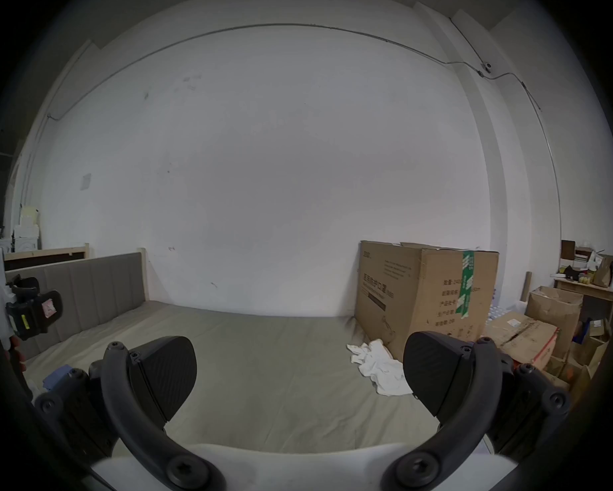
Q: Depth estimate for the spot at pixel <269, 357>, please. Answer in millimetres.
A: 697
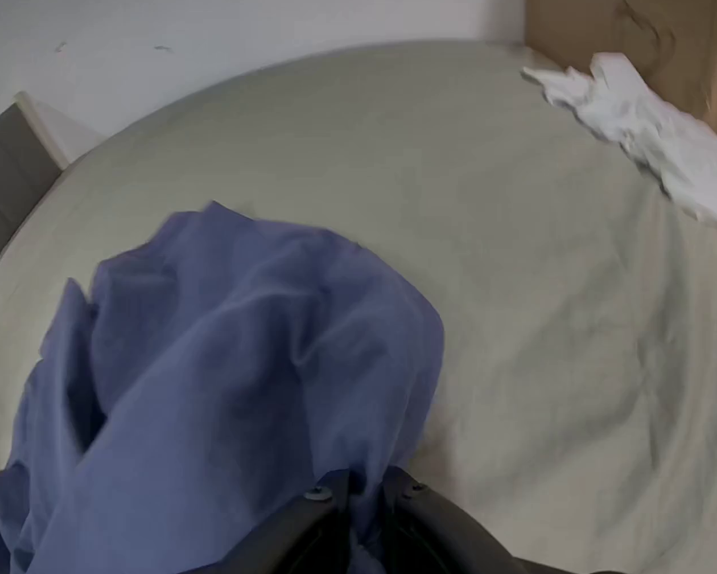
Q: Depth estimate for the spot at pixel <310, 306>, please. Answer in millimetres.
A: 160
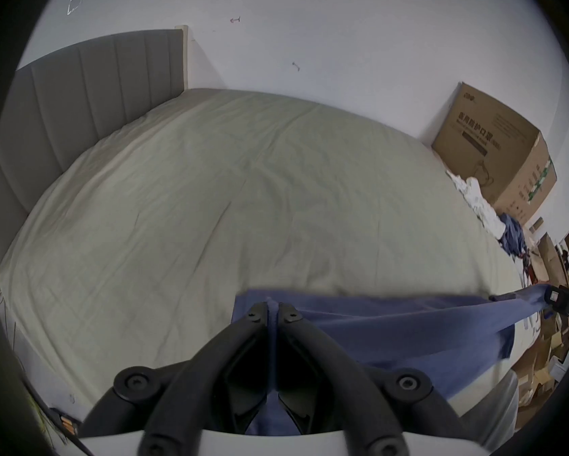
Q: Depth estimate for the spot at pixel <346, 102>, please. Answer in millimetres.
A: 838
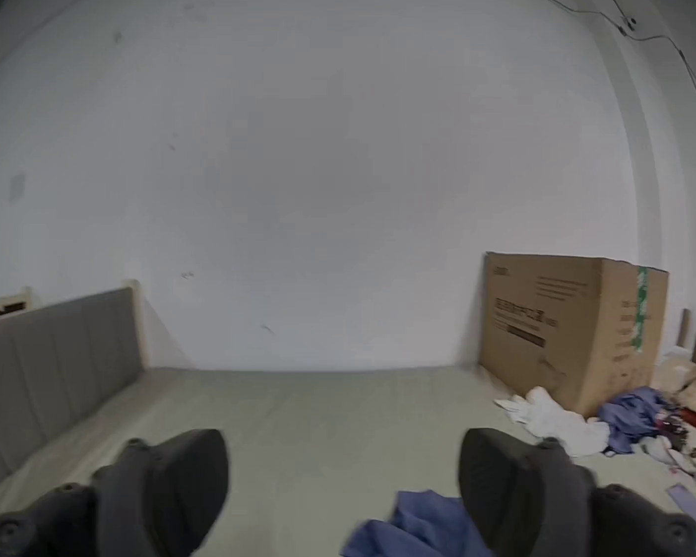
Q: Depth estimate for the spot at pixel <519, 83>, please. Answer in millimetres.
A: 1081
